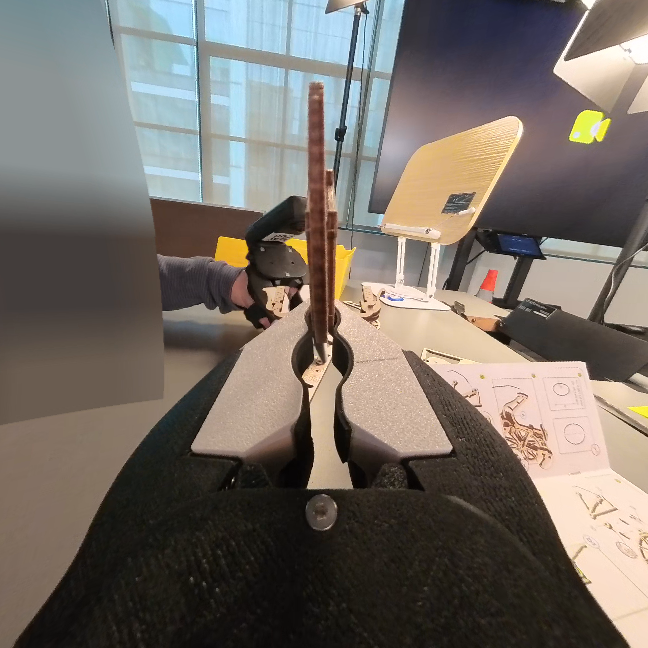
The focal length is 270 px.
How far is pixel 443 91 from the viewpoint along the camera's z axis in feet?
4.33

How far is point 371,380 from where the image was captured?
0.274 feet

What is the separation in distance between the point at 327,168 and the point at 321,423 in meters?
3.00

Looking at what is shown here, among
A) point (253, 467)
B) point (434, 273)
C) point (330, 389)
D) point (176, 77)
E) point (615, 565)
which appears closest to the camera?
point (253, 467)

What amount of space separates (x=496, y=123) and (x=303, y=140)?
263.7 cm

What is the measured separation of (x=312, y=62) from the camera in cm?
244.7

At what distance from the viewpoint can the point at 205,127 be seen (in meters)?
2.62

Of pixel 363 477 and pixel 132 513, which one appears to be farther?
pixel 363 477

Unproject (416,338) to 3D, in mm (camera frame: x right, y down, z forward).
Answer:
(153, 24, 449)

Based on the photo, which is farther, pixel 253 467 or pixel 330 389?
pixel 330 389

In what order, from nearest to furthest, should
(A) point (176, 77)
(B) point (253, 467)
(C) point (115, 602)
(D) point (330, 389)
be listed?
(C) point (115, 602), (B) point (253, 467), (D) point (330, 389), (A) point (176, 77)

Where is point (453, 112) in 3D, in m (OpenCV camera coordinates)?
(0.645, -1.049, 1.350)

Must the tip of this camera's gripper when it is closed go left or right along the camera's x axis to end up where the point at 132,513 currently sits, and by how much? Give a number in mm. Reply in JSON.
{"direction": "left", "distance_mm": 37}

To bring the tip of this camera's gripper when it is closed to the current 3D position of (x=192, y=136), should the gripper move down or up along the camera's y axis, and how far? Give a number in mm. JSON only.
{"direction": "up", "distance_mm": 1811}

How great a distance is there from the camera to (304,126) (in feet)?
8.61

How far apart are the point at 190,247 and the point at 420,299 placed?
275.7cm

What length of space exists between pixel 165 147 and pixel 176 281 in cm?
316.7

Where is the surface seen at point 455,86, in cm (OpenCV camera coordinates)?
(63.7, -114.5, 131.3)

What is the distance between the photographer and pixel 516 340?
0.57 m

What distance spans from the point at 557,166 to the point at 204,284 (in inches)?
75.31

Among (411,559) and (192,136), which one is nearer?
(411,559)

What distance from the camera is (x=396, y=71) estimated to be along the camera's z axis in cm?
129.3

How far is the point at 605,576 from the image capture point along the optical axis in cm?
14.8

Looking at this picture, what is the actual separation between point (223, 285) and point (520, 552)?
36.1 cm

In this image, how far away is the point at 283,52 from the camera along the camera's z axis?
7.952ft

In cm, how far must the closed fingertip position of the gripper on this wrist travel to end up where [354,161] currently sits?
306.3

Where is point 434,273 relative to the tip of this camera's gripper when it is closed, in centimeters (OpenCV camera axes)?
(25.6, -10.3, 47.7)
